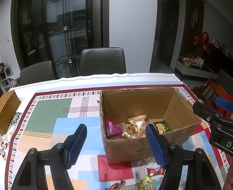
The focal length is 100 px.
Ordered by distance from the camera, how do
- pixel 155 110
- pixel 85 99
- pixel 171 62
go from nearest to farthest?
1. pixel 155 110
2. pixel 85 99
3. pixel 171 62

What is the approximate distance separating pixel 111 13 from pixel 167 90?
3.745ft

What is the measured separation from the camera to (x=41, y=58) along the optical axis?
4.151 feet

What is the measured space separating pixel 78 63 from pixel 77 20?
0.644 m

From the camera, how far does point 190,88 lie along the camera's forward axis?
1.846 meters

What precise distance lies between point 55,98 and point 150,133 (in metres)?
0.503

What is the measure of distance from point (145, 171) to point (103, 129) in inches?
7.75

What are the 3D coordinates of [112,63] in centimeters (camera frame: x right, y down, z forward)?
(-3.7, -26.5, 83.0)

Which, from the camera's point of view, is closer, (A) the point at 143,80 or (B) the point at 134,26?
(A) the point at 143,80

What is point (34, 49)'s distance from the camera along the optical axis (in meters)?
1.341

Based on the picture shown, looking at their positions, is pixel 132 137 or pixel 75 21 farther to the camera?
pixel 75 21

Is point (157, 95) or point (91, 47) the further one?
point (91, 47)

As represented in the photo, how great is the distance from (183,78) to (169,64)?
0.720 m

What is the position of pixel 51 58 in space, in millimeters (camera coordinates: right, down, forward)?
(-1000, -573, 1270)

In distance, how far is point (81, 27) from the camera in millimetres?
1070

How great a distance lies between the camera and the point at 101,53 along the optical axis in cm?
80.5

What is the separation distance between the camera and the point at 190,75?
6.319 feet

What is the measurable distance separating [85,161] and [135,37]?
1312 mm

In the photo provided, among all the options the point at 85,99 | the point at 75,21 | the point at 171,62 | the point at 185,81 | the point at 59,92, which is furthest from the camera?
the point at 171,62

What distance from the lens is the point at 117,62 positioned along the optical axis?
0.830 meters

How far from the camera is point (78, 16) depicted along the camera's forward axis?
0.968 metres

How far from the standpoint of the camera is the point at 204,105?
3.83 inches

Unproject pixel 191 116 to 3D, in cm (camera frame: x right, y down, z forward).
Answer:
(20.0, 5.5, 21.2)
